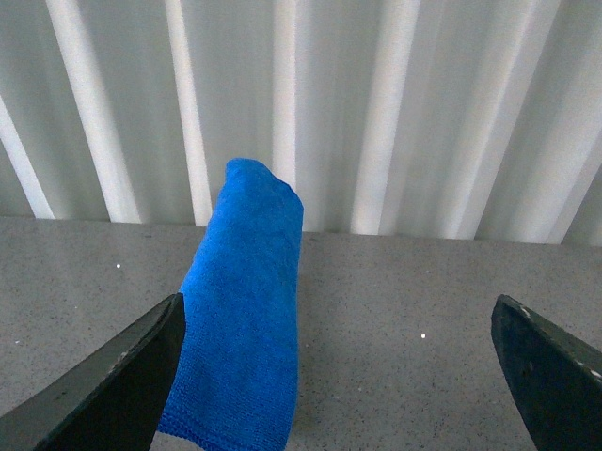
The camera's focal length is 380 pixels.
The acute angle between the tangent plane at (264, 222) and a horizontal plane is 30°.
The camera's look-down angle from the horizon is 29°.
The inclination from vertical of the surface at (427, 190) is 4°.
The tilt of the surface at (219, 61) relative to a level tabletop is 86°.
